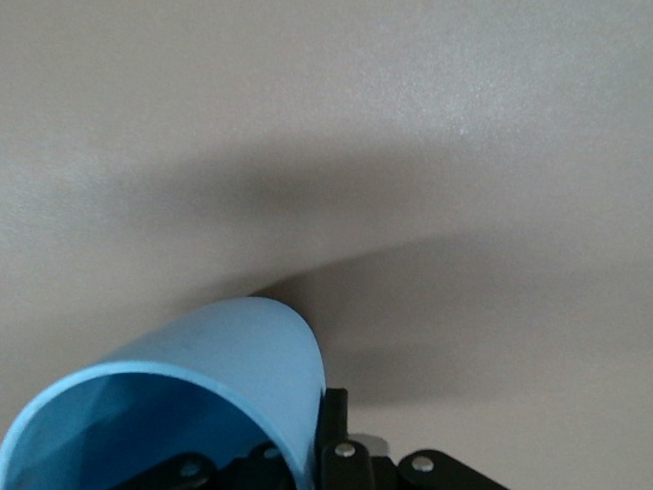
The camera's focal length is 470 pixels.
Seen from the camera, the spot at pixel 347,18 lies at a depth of eighteen centimetres.
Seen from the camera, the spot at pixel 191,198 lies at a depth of twenty-one centimetres.
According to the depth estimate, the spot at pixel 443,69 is eighteen centimetres from the camera.
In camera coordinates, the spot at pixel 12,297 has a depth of twenty-three centimetres.
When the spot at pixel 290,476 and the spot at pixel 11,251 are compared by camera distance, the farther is the spot at pixel 11,251.
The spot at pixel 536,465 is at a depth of twenty-one centimetres.
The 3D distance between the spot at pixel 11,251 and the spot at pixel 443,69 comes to twenty-one centimetres.
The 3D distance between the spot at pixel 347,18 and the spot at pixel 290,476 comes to sixteen centimetres.
